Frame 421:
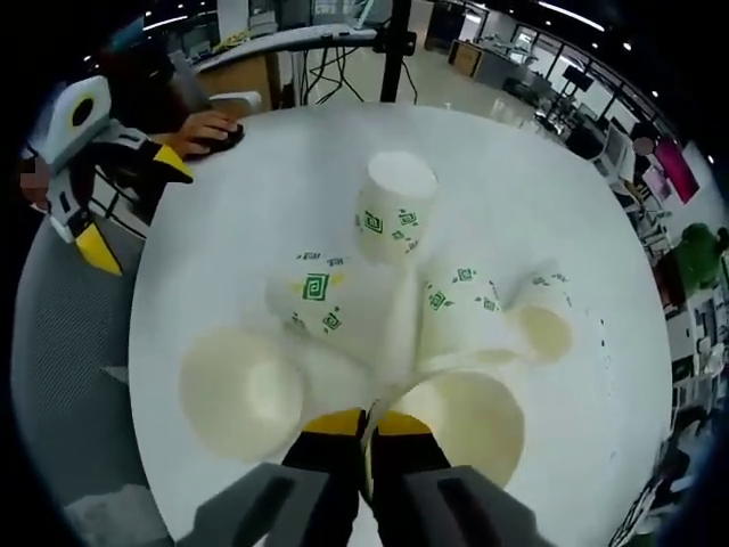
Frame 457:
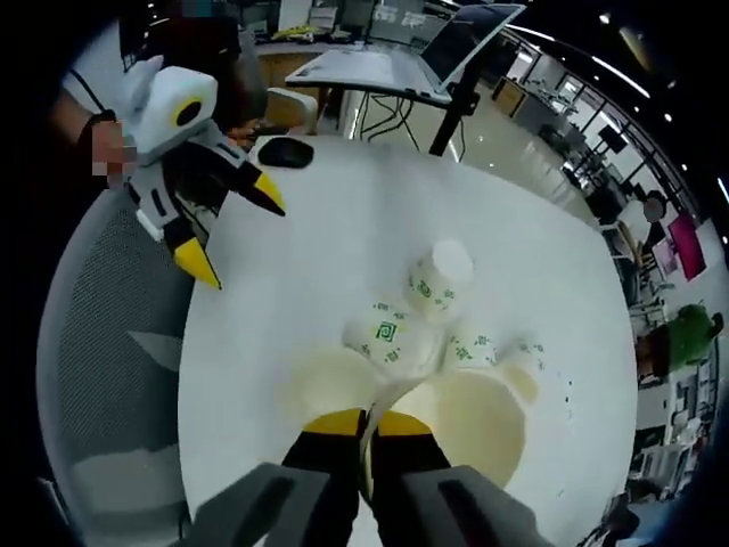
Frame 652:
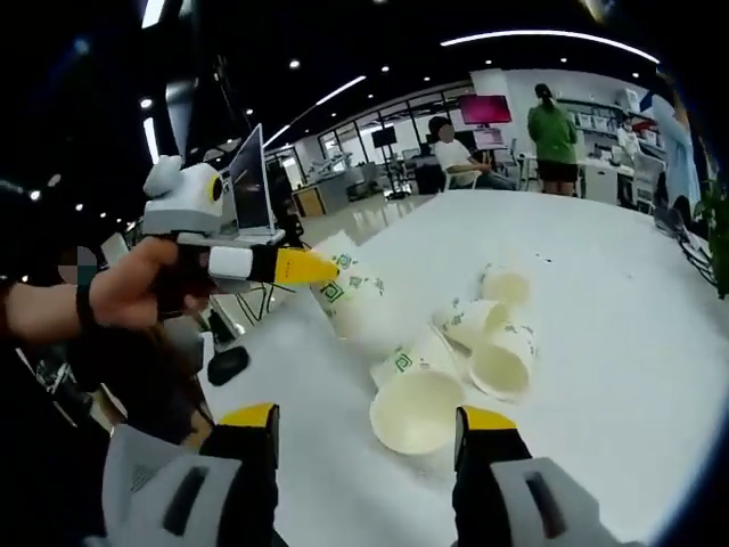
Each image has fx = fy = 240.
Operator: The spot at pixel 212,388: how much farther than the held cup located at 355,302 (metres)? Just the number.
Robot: 0.165
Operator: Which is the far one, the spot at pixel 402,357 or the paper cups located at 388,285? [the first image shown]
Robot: spot at pixel 402,357
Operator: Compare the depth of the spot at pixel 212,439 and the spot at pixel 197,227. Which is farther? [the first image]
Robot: spot at pixel 197,227
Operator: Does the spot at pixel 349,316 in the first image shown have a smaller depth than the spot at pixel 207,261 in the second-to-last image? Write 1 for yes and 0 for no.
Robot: 1
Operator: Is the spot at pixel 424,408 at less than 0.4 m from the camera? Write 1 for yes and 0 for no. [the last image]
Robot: 1
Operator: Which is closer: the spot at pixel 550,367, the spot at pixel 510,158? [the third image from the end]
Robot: spot at pixel 550,367
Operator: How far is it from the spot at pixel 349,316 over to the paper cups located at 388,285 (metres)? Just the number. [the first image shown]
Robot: 0.030
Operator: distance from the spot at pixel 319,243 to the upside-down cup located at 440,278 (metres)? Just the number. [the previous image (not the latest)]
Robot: 0.164
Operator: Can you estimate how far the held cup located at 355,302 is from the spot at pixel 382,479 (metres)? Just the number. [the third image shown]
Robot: 0.180
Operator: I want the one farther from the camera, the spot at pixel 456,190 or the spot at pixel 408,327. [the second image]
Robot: spot at pixel 456,190
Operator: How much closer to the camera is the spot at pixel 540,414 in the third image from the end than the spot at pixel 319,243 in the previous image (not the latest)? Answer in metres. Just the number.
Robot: 0.129
